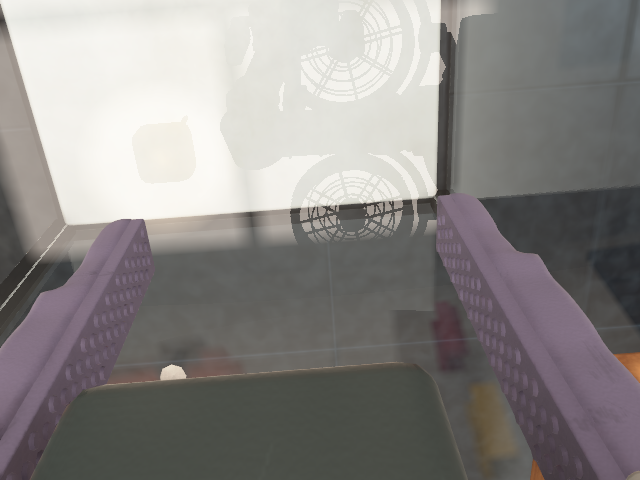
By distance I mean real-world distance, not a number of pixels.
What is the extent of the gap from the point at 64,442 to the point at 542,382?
75 mm

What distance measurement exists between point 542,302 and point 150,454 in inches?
3.48

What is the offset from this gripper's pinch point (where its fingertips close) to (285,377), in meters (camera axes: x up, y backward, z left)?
(-0.013, 0.119, -0.005)

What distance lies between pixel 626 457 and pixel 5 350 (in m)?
0.105

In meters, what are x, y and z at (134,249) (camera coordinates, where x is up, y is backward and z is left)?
(-0.002, -0.153, 0.048)

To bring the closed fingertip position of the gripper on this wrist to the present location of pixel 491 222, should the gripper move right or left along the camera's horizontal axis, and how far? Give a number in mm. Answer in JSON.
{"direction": "right", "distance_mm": 50}

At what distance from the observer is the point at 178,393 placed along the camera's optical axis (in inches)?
1.90

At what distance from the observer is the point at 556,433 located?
0.296 ft

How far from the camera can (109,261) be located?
5.58 inches

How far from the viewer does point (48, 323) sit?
4.63 inches

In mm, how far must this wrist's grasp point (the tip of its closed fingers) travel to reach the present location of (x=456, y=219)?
46

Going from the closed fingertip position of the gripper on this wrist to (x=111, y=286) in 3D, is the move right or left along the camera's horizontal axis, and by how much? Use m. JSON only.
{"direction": "left", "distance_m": 0.040}

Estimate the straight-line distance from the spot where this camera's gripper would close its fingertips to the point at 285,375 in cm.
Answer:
12.0

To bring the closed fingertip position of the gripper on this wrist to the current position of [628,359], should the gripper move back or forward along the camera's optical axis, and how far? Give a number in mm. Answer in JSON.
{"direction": "forward", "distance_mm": 208}

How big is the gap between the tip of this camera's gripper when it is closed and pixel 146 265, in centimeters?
4.1

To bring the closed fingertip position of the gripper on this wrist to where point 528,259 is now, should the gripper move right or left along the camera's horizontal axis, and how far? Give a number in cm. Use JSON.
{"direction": "right", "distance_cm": 5.2}

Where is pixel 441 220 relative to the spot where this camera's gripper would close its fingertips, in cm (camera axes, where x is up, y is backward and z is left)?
(0.3, 1.0, -4.0)

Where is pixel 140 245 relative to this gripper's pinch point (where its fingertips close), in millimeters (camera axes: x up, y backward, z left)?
(-3, 11, 40)
